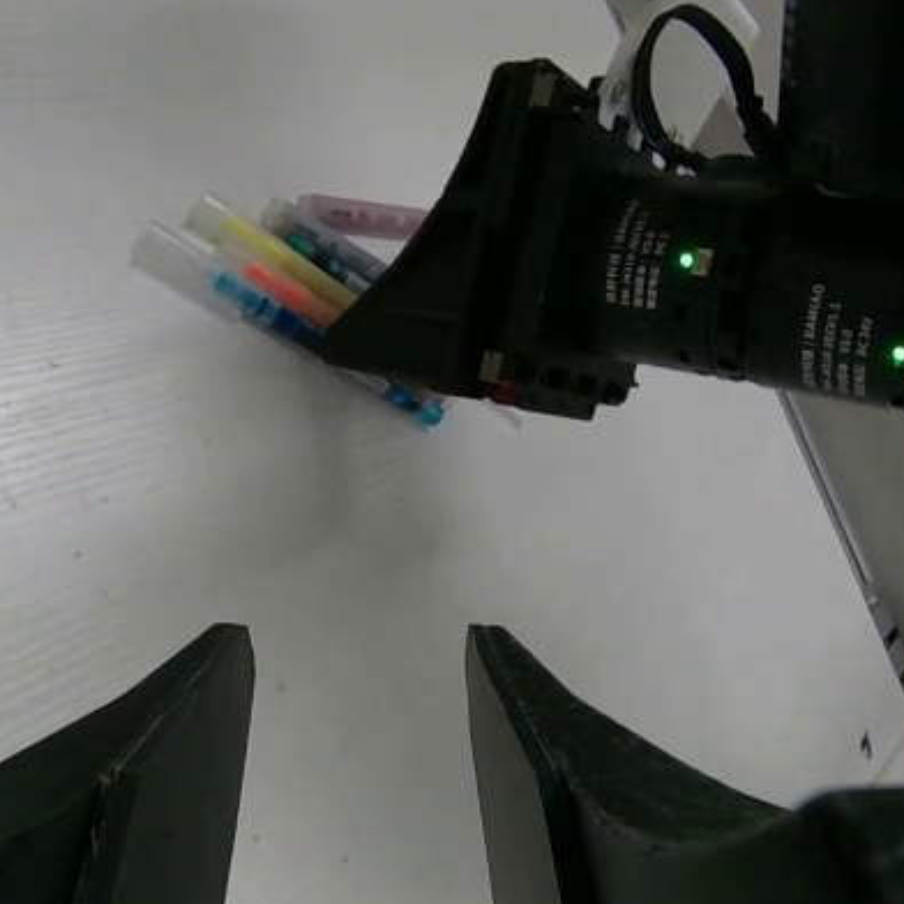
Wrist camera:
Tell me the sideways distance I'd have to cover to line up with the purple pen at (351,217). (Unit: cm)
left by 1.0cm
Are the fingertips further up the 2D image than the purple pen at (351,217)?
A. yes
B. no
B. no
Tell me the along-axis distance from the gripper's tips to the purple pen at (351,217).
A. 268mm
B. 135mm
A. 268mm
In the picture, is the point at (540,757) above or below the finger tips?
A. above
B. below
B. below
